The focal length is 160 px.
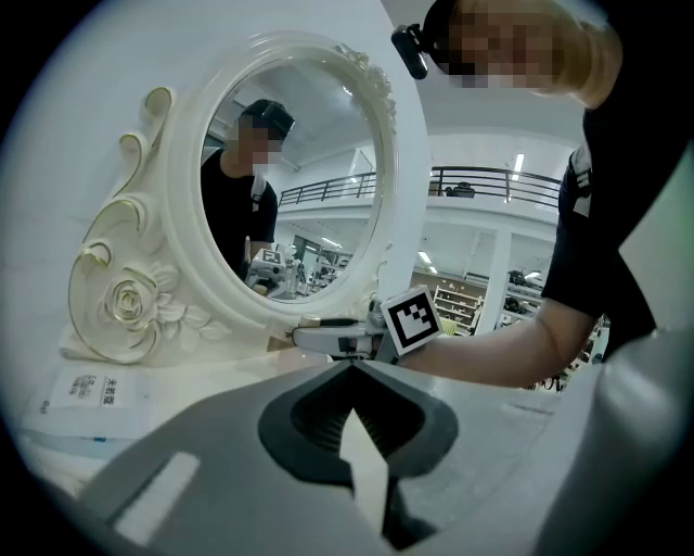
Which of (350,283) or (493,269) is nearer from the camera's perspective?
(350,283)

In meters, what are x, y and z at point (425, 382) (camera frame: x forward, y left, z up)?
(0.066, -0.037, -0.049)

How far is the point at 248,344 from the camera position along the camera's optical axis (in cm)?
22.5

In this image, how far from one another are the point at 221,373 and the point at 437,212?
122.43 inches

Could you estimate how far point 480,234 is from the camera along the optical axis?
241.7cm

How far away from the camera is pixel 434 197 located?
96.74 inches

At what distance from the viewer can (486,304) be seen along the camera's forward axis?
2.020 meters

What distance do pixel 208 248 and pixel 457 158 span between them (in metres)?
5.060

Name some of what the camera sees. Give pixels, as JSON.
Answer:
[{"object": "moulded rose", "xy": [120, 299]}]

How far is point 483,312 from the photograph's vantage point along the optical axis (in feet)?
6.696

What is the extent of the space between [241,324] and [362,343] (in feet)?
0.567

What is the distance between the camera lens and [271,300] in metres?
0.260

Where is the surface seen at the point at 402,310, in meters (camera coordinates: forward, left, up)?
(0.180, -0.062, -0.036)

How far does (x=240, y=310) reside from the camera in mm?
200

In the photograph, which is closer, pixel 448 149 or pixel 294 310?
pixel 294 310

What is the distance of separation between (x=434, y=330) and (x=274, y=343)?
21.3 centimetres

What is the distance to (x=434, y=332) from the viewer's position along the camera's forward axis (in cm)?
17.6

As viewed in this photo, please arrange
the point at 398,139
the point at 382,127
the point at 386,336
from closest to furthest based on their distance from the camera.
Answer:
1. the point at 386,336
2. the point at 382,127
3. the point at 398,139
